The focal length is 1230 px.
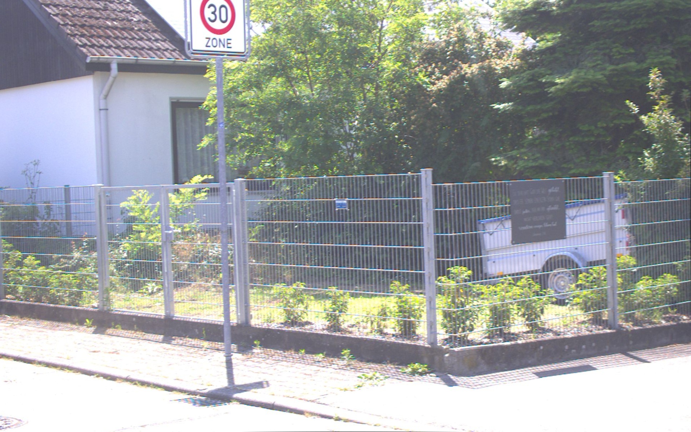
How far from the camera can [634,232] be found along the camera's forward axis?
13.9 meters

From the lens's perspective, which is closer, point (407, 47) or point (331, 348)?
point (331, 348)

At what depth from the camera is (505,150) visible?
57.6 ft

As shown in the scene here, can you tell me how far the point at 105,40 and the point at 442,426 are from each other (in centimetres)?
1277

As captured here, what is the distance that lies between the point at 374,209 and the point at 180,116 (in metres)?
3.86

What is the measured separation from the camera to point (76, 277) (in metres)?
15.0

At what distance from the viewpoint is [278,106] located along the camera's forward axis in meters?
17.6

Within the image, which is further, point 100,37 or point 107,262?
point 100,37

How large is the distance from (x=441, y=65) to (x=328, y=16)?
2149 mm

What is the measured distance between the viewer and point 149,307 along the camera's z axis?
580 inches

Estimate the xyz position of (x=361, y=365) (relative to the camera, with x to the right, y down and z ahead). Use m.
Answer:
(0.16, 1.30, 10.45)

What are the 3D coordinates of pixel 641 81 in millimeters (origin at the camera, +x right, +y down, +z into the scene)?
(3654, -1577, 15109)

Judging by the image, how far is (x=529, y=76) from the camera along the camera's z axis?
1696cm

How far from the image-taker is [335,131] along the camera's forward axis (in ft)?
57.2

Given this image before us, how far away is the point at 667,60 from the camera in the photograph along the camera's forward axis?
598 inches

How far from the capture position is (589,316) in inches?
510

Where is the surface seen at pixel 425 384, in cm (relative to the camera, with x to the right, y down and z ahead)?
(64, 134, 960)

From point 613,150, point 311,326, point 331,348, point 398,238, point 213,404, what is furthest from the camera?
point 398,238

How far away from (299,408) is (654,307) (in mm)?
4372

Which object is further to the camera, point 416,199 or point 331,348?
point 416,199

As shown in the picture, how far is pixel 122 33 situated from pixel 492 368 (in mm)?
11859

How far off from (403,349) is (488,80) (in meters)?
7.66

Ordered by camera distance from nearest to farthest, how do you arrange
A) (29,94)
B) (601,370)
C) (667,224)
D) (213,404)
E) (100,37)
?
(213,404) < (601,370) < (667,224) < (100,37) < (29,94)
